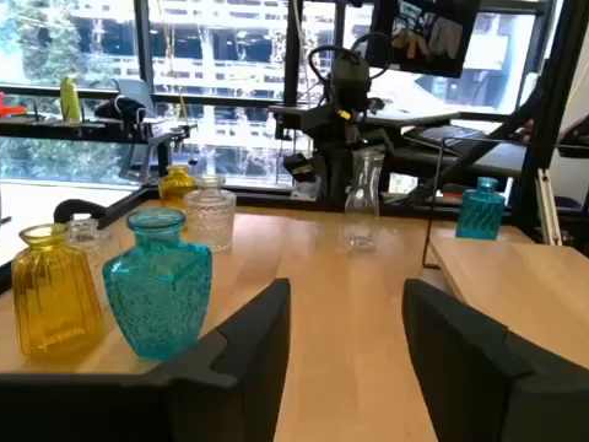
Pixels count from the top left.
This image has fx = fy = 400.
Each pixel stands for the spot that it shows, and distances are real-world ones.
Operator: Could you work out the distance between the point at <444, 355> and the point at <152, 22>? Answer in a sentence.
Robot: The point at <444, 355> and the point at <152, 22> sit about 365.3 centimeters from each other.
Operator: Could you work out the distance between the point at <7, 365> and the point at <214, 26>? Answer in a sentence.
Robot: The point at <7, 365> and the point at <214, 26> sit about 328.5 centimeters from each other.
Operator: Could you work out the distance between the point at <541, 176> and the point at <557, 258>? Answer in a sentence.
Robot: The point at <541, 176> and the point at <557, 258> sit about 24.4 centimeters from each other.
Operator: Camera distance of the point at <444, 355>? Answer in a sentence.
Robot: In this image, the depth of the point at <444, 355> is roughly 7.8 centimeters.
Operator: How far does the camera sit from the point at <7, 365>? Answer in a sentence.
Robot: The camera's distance to the point at <7, 365> comes out to 33.8 centimeters.
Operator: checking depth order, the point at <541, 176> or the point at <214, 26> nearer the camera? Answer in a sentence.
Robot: From the camera's viewpoint, the closer of the point at <541, 176> and the point at <214, 26> is the point at <541, 176>.
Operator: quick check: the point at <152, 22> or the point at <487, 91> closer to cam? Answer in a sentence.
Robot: Of the point at <152, 22> and the point at <487, 91>, the camera is closer to the point at <487, 91>.
